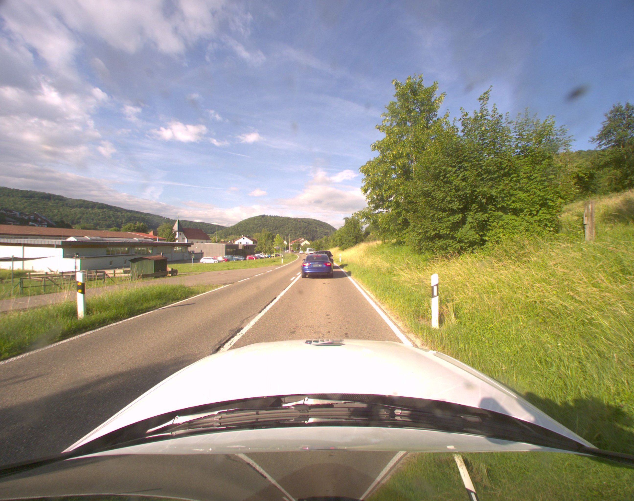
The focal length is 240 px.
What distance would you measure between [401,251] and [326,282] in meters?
9.23

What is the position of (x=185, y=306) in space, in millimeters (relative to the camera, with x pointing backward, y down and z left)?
(-6722, 1593, 3844)

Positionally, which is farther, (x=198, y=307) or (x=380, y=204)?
(x=380, y=204)

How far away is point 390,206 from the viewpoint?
20394 millimetres

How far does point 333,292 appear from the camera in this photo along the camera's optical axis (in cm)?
866

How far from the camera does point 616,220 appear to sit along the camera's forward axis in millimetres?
8838

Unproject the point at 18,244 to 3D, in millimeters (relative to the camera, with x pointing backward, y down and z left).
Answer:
(-38475, -793, 49201)

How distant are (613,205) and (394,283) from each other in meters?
10.3

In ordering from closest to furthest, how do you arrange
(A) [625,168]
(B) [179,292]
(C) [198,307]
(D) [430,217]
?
1. (C) [198,307]
2. (B) [179,292]
3. (D) [430,217]
4. (A) [625,168]

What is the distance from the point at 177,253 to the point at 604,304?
74.1 meters

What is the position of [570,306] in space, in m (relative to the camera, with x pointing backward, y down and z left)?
(-3.76, 0.89, -3.94)

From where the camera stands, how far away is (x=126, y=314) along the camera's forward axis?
5658 mm

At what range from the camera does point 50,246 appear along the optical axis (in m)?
38.0

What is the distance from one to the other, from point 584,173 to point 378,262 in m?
28.8

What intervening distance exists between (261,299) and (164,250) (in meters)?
63.9

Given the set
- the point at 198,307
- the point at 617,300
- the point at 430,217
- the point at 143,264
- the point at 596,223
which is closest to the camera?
the point at 617,300

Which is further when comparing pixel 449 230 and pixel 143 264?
pixel 143 264

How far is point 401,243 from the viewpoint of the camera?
862 inches

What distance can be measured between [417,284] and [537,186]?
6.56 m

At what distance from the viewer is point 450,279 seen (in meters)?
6.64

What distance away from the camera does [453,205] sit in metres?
11.3

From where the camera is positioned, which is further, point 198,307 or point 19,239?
point 19,239

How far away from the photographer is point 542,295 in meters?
4.23
